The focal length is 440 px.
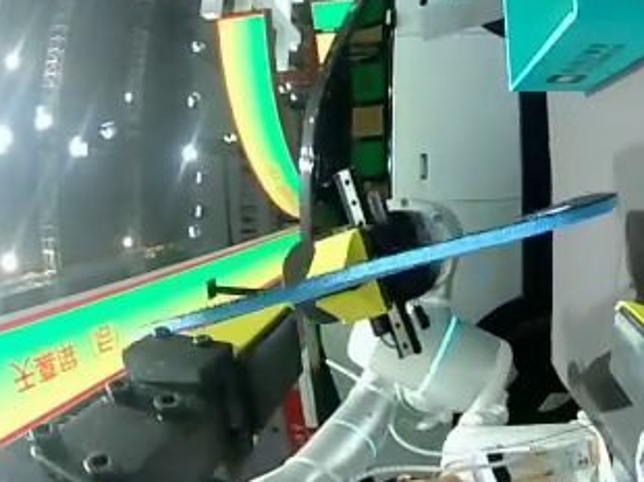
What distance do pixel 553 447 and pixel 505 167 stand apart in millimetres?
1795

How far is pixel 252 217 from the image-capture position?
23.306 ft

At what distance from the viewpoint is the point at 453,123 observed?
250.1cm

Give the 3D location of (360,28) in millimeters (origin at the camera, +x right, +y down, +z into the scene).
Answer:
(199, -1363, 2613)

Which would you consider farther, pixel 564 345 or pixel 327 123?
pixel 327 123

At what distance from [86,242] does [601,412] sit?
5.674m

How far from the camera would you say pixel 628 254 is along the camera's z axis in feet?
1.672

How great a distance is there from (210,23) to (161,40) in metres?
1.050

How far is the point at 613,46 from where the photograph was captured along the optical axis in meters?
0.369

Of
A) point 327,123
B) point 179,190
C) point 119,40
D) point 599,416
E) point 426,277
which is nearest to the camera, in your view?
point 426,277

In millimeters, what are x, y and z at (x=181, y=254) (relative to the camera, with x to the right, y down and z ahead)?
(-2217, 279, 6704)

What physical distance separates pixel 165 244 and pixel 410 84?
4.880 metres

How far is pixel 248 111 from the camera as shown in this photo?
649.0 centimetres

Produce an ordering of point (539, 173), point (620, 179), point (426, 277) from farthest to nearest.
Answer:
point (539, 173)
point (620, 179)
point (426, 277)

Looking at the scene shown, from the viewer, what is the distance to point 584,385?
70.9cm

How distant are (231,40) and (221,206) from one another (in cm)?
259.0

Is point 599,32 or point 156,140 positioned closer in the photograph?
point 599,32

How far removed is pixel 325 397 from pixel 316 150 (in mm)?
1704

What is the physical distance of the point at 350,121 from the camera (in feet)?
9.311

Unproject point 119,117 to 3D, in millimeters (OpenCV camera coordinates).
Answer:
(-2776, -1426, 5272)

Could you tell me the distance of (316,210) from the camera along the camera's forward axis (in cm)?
296.1

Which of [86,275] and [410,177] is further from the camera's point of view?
[86,275]

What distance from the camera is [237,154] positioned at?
692.5 cm
